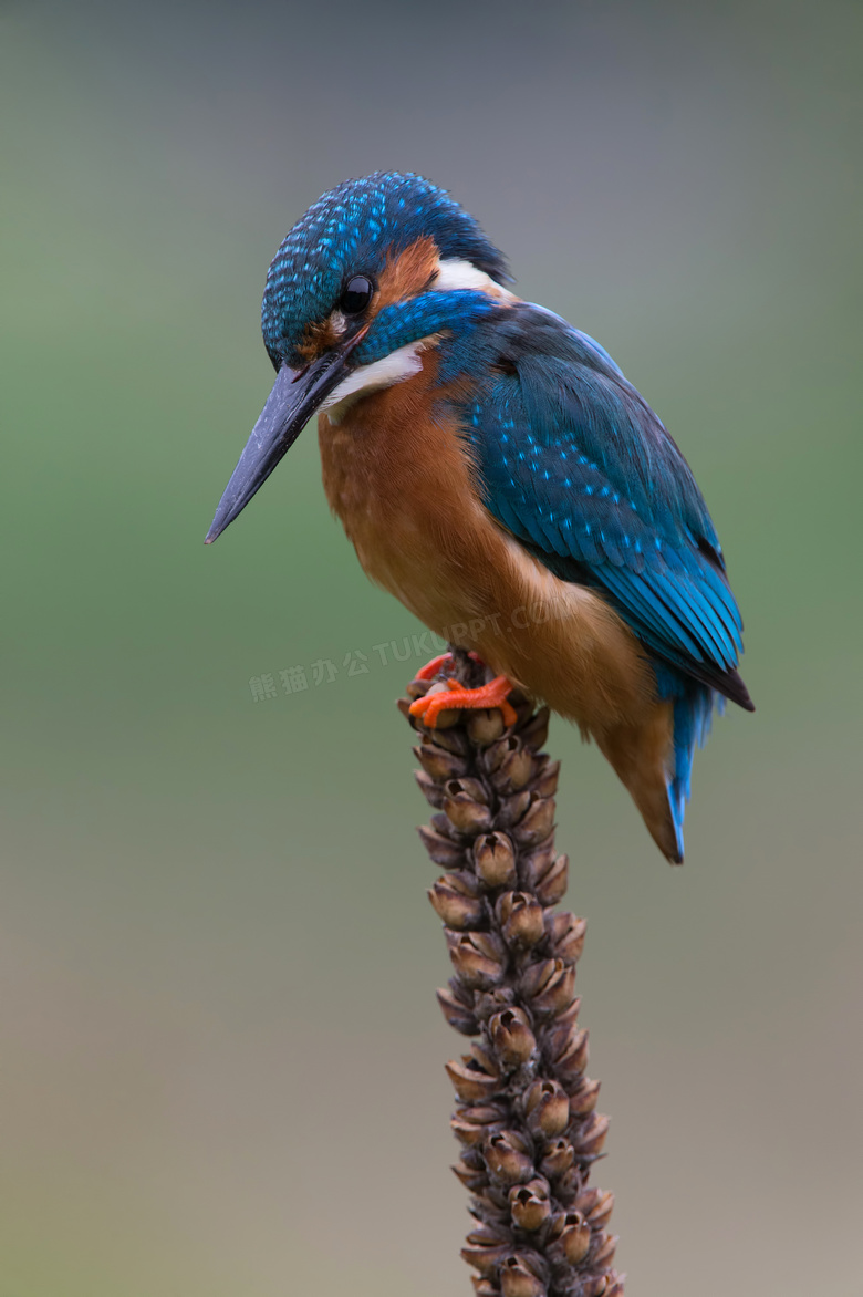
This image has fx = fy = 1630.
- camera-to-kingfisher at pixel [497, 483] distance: 26.8 cm
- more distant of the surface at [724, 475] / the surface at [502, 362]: the surface at [724, 475]
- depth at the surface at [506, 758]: 22.3 cm
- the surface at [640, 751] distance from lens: 29.2 cm
